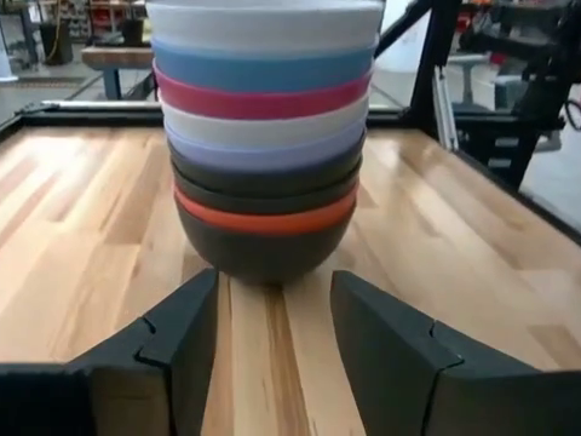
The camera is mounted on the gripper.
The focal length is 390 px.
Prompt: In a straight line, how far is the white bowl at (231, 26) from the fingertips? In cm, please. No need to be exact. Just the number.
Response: 14

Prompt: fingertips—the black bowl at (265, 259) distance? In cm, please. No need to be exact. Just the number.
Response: 17

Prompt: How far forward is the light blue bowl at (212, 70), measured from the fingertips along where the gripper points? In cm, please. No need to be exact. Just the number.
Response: 13

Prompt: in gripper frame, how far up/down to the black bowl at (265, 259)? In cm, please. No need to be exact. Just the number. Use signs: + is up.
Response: -6

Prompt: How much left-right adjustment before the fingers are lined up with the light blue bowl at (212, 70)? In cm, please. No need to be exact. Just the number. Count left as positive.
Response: 3

